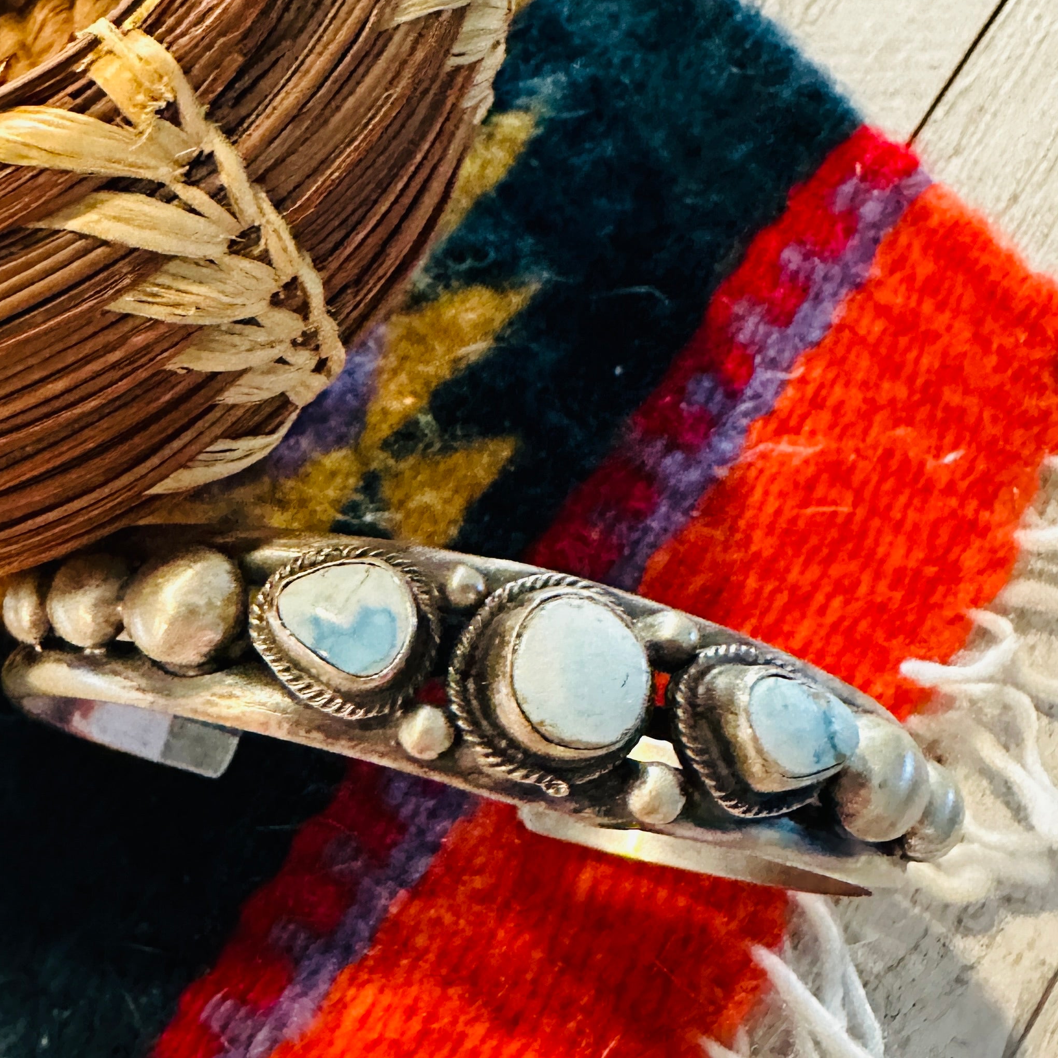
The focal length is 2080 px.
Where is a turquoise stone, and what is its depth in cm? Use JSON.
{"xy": [580, 672], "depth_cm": 13.3}
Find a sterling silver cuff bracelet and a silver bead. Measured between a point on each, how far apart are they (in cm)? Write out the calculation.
Sterling silver cuff bracelet: at (489, 700), depth ≈ 13.4 cm
Silver bead: at (882, 783), depth ≈ 14.1 cm
Offset in the image plane ≈ 2.8 cm
Depth offset = 14.1 - 13.4 = 0.7 cm
Total distance = sqrt(offset in the image plane^2 + depth offset^2) = sqrt(2.8^2 + 0.7^2) = 2.9 cm
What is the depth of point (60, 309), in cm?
11.1
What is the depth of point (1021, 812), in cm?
18.4
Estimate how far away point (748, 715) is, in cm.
13.6
